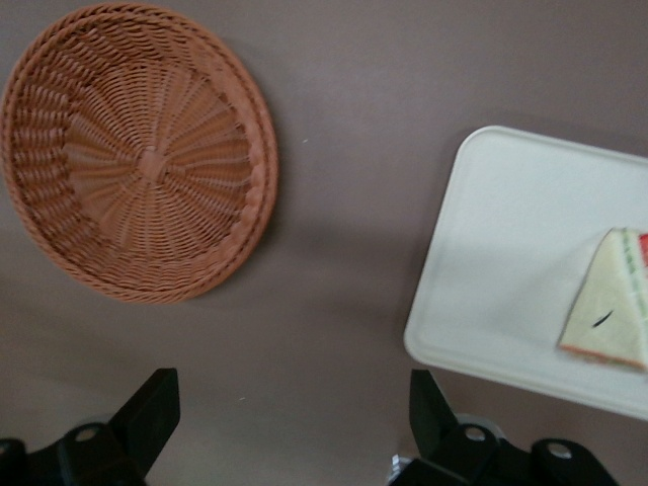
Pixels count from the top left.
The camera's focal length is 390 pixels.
From the tips of the fingers, how far is it to the pale triangle at (611, 304)? Reply in plain English. -> It measures 39.6 cm.
Along the approach vector, what's the offset from the TCP to the tray at (496, 263)? Reply in plain English. -> It's 26.0 cm.
Compute the lateral displacement of the tray at (496, 263) from the center of the fingertips. Reply in plain English. -> Estimate: 19.7 cm right.
